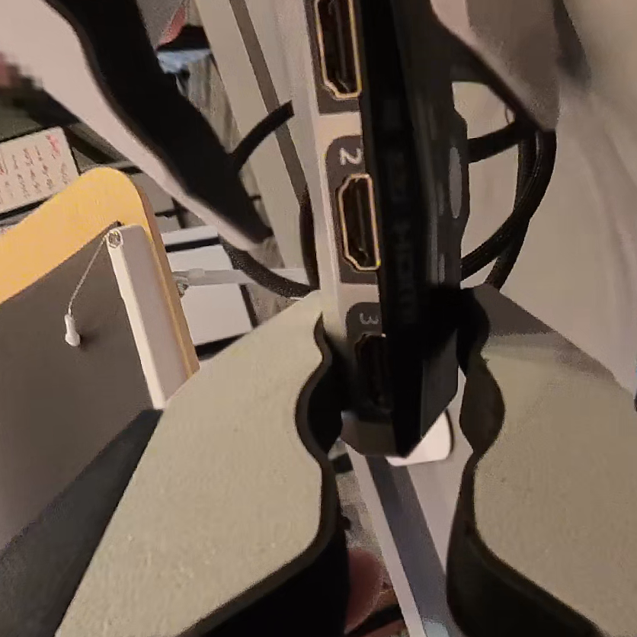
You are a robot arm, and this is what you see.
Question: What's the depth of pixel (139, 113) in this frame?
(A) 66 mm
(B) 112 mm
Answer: B

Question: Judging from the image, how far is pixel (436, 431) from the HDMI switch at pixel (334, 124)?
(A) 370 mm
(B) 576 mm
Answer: A

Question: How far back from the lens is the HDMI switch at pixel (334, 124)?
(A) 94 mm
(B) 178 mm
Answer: A

